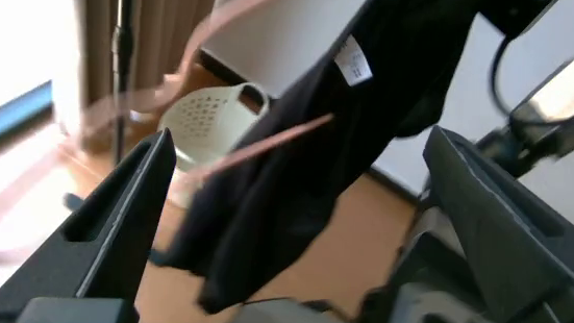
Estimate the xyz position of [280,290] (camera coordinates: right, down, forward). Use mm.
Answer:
(-27, 498, 1312)

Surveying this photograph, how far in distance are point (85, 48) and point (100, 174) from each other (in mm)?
530

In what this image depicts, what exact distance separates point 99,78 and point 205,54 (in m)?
0.816

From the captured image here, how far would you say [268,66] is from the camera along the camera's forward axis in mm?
1706

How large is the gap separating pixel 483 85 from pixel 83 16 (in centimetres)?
141.3

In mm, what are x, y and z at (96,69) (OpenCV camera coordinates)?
(-607, -293, 1037)

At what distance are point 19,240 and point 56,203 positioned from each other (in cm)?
15.9

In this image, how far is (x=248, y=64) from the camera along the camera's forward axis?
1756 millimetres

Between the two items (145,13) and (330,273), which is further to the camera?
(330,273)

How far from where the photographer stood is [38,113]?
1.329 meters

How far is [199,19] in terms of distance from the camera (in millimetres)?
1505

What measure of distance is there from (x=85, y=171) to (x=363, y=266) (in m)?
1.222

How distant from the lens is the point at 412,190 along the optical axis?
182.1 centimetres

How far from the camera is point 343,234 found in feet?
5.201

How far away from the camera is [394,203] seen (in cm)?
183.5

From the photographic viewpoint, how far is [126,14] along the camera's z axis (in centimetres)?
51.8

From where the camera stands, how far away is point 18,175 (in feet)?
3.852

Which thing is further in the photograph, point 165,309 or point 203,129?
point 203,129

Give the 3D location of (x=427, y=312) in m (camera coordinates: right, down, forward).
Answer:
(0.173, 0.186, 0.423)

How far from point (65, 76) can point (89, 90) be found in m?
0.077
